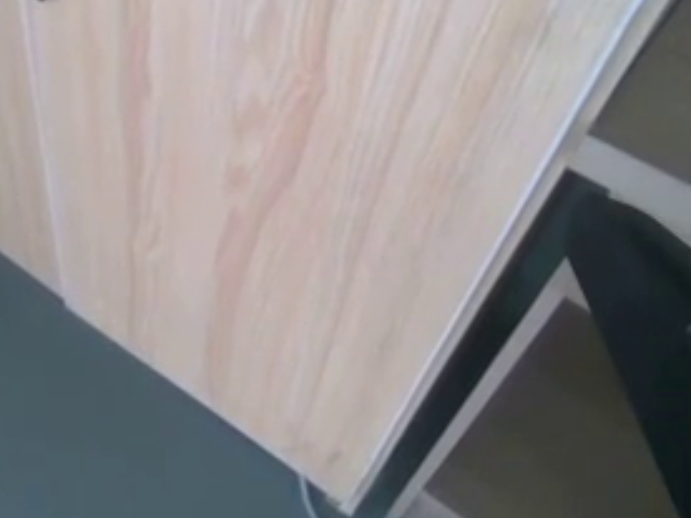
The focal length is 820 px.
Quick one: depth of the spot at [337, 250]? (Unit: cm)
Approximately 68.6 cm
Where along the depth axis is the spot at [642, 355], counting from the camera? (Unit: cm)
Approximately 12.0 cm
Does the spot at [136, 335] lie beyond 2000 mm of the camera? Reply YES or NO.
NO
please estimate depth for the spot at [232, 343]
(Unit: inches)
Approximately 34.5 in
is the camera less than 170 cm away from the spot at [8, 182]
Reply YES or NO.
YES
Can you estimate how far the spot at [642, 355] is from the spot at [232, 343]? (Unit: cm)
Approximately 77.7 cm
